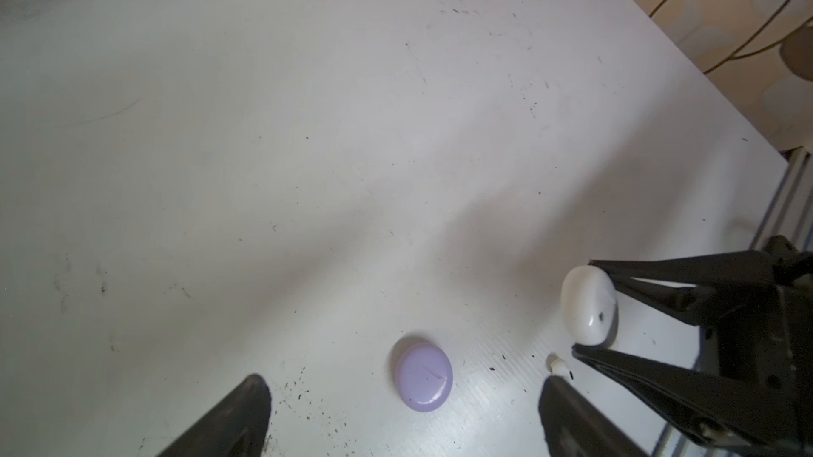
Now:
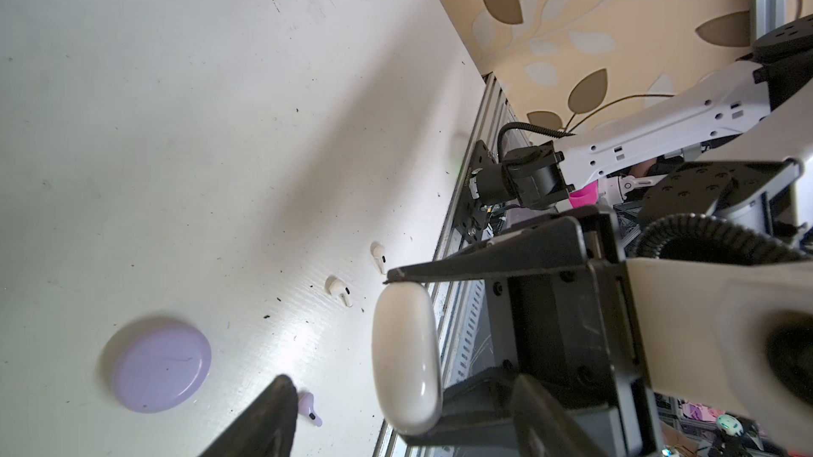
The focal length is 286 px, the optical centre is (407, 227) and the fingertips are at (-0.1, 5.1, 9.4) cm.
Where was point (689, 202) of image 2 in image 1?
out of view
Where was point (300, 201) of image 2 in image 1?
[531, 271]
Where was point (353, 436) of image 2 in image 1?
out of view
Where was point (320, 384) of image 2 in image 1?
out of view
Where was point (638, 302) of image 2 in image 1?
out of view
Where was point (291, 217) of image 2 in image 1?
[522, 284]
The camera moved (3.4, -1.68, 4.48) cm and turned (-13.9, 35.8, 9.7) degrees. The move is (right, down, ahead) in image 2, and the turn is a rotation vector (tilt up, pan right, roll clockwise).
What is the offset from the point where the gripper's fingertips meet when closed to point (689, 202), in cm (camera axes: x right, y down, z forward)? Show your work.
Match in image 1: out of view, so can't triangulate
Depth by eye ~ 19.7 cm
Right of the camera = (x - centre x) * depth / focal length = (689 - 407) * 19.7 / 286 = 19.4 cm
Down from the camera = (y - centre y) * depth / focal length = (202 - 227) * 19.7 / 286 = -1.7 cm
From the fingertips = (right, down, depth) - fingertips = (19.4, -1.7, 19.7) - (-0.1, 5.1, 9.4) = (19.5, -6.8, 10.3) cm
Is that point where the fingertips would close? no
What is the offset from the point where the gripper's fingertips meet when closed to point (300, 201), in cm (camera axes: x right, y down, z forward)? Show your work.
Match in image 1: (531, 271)
Lens distortion: small
Without the rotation = (531, 271) rotated by (13.9, -35.8, -9.7) degrees = (344, 194)
Parallax in x = 344 - 300 = 44 px
Pixels from centre = 344 - 407 = -63 px
Depth = (focal length * move right - pixels from centre * move ahead) / parallax = (286 * 3.4 - (-63) * 4.48) / 44 = (972.4 - (-282.24)) / 44 = 1254.64 / 44 = 28.5 cm
Right of the camera = (x - centre x) * depth / focal length = (300 - 407) * 28.5 / 286 = -10.7 cm
Down from the camera = (y - centre y) * depth / focal length = (201 - 227) * 28.5 / 286 = -2.6 cm
From the fingertips = (right, down, depth) - fingertips = (-10.7, -2.6, 28.5) - (-0.1, 5.1, 9.4) = (-10.6, -7.7, 19.1) cm
Is that point where the fingertips would close? no
